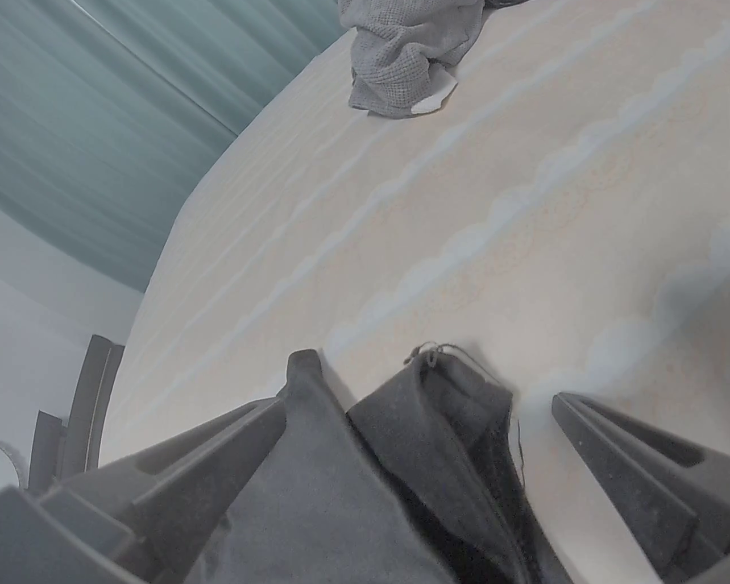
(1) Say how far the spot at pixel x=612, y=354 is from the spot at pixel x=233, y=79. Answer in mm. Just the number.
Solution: 1597
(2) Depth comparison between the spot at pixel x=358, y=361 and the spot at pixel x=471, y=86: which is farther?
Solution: spot at pixel x=471, y=86
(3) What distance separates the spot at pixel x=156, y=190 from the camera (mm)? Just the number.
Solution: 1532
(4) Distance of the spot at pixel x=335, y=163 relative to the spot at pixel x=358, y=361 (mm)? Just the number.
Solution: 199
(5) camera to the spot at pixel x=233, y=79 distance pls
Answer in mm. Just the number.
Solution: 1116
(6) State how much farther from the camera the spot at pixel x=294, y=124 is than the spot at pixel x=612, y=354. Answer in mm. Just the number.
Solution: 393
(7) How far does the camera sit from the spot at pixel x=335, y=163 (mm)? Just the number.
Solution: 268
